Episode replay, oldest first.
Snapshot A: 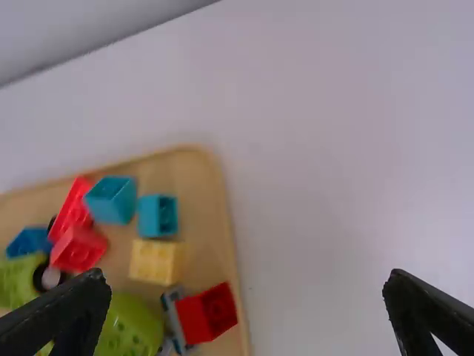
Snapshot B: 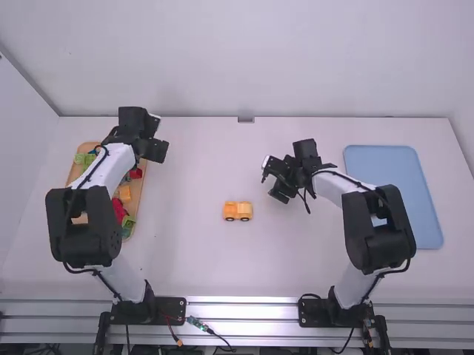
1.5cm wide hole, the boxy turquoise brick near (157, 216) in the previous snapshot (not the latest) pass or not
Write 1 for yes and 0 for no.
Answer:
0
